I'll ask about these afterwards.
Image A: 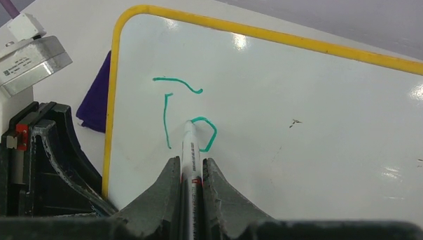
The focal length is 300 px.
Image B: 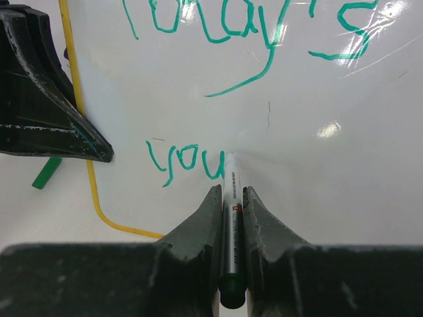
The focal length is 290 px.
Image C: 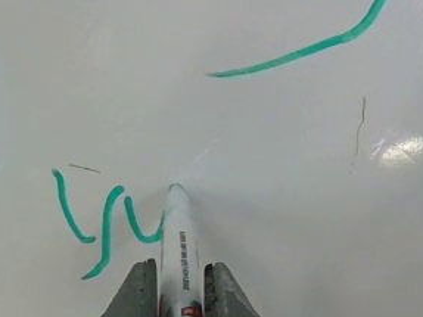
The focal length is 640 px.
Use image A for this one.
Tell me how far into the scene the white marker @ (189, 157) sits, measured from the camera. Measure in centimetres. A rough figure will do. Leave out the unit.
15

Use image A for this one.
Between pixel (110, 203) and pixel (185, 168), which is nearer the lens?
pixel (185, 168)

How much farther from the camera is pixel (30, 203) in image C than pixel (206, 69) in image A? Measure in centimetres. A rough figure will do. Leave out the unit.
4

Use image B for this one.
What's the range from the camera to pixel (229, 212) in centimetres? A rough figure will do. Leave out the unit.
13

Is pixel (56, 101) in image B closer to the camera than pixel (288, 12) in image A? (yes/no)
Yes.

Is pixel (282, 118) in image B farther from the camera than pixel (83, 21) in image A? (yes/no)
No.

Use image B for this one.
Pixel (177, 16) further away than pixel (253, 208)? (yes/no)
Yes.

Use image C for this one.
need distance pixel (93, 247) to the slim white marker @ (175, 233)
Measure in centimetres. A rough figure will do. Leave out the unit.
7

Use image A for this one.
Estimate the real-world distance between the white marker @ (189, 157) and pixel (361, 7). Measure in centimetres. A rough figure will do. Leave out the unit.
48

